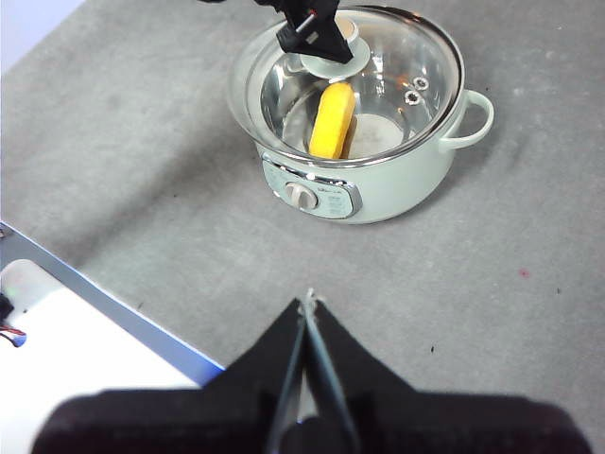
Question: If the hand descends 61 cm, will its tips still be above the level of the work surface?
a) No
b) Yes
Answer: a

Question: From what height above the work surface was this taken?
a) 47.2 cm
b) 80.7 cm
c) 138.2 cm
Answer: a

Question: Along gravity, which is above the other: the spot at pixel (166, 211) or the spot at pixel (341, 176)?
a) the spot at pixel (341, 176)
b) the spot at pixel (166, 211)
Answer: a

